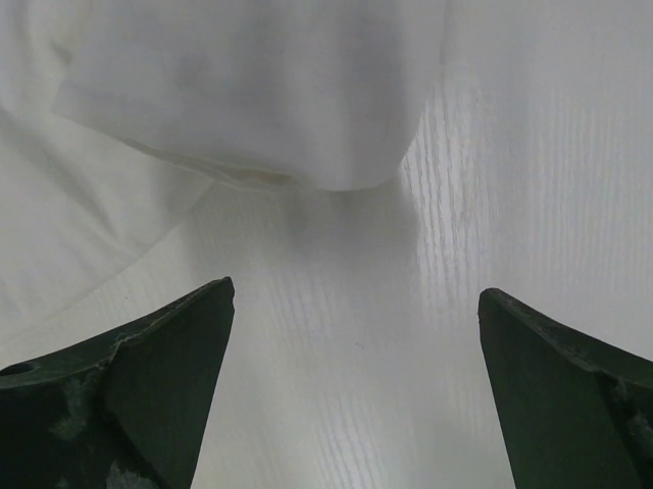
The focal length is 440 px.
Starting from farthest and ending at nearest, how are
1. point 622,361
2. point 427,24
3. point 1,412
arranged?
point 427,24
point 622,361
point 1,412

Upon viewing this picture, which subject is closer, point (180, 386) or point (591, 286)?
point (180, 386)

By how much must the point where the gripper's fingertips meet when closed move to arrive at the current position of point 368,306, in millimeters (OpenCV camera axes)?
(10, 11, 54)

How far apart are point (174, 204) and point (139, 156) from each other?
2.3cm

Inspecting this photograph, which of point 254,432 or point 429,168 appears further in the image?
point 254,432

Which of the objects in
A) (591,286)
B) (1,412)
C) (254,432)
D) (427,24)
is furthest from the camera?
(254,432)

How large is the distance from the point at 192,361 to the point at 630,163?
0.194 m

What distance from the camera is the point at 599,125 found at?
18.0 cm

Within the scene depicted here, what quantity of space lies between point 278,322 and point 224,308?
0.203 ft

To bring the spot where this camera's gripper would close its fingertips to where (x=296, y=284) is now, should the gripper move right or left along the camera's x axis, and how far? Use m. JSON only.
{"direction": "left", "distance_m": 0.022}

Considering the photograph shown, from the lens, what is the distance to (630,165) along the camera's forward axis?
184 millimetres

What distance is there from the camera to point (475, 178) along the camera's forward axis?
0.186m

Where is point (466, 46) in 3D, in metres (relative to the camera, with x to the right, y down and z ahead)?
(0.056, -0.079, 0.170)

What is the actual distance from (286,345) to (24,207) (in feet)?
0.400

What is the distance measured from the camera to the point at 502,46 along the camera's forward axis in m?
0.170

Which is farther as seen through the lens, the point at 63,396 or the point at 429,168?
the point at 429,168

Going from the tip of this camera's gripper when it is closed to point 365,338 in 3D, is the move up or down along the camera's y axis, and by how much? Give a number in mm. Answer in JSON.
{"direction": "down", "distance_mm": 27}

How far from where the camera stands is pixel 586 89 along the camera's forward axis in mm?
175

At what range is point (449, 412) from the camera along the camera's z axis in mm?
221

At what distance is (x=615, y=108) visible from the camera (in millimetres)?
178

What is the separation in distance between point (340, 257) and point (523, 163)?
0.089m

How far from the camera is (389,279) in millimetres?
199

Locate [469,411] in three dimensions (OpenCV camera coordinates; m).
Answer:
(0.074, 0.086, 0.221)

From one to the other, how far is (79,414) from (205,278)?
0.126m

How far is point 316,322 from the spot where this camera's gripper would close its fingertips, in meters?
0.060

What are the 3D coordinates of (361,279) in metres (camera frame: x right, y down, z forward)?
(0.016, 0.016, 0.199)

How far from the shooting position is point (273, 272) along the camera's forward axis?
0.197 metres
